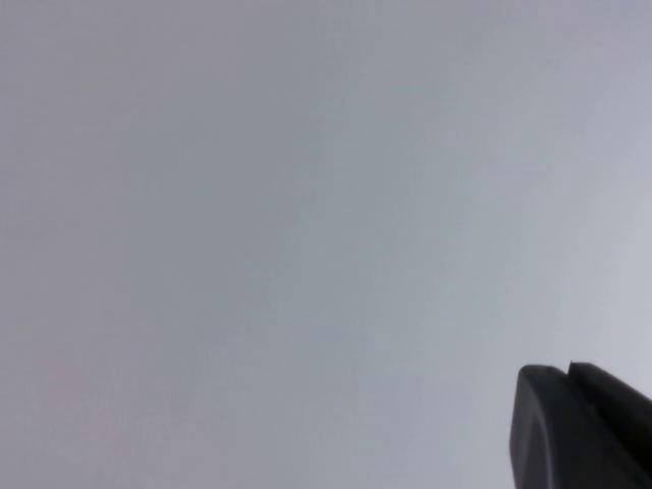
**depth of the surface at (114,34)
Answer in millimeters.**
340 mm from the camera.

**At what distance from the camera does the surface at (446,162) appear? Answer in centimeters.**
The depth is 36.0 cm.

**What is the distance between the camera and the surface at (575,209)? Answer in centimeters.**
I'd estimate 36.8 cm.

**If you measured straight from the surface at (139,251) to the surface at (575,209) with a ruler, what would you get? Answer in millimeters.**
Approximately 257 mm.

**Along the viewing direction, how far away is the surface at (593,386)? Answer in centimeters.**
About 9.9 cm.

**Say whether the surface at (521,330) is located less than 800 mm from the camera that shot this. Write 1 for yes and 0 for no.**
1

